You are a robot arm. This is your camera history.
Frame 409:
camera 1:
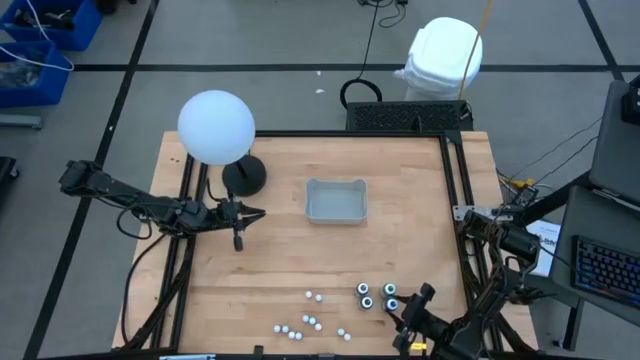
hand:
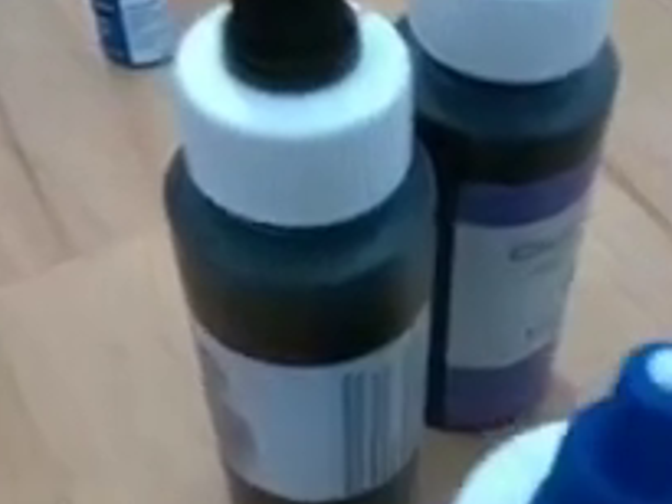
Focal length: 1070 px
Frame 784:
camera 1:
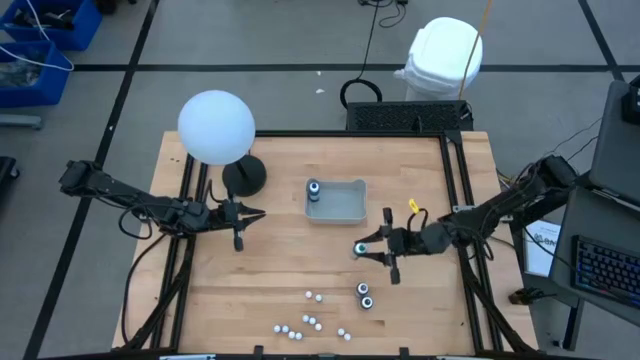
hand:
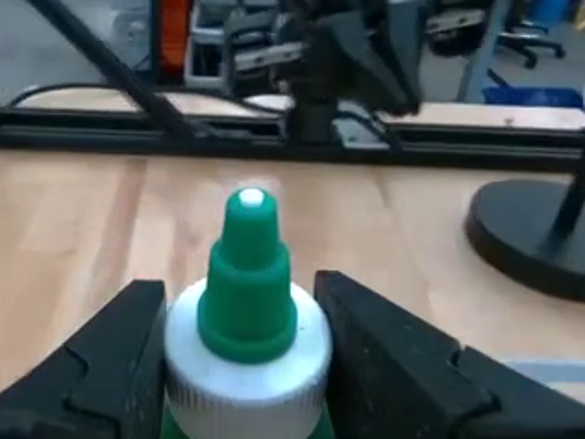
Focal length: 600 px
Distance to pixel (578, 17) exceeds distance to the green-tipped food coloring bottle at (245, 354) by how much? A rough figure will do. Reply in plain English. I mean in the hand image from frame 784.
How much farther pixel (578, 17) is than the green-tipped food coloring bottle at (245, 354) from the camera: 378cm.
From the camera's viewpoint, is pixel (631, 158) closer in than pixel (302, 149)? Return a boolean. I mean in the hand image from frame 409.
false
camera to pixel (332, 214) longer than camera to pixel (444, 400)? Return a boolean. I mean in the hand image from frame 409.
false
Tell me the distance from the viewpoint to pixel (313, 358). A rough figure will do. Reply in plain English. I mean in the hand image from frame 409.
The z-distance from the camera to pixel (313, 358) is 14cm.
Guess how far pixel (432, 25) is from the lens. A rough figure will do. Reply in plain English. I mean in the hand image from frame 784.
Looking through the camera, pixel (432, 25) is about 43cm away.
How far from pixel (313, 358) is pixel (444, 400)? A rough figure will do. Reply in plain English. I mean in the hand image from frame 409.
The real-world distance between pixel (444, 400) and pixel (313, 358) is approximately 6cm.
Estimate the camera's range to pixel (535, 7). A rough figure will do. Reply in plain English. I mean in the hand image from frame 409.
The distance between the camera and pixel (535, 7) comes out to 13cm.
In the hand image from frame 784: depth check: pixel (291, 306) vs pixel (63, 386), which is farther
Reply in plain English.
Measured from the camera, the farther of pixel (291, 306) and pixel (63, 386) is pixel (291, 306).
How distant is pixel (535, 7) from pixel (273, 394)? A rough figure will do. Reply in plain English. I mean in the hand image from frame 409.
The direct distance between pixel (273, 394) and pixel (535, 7) works out to 6cm.
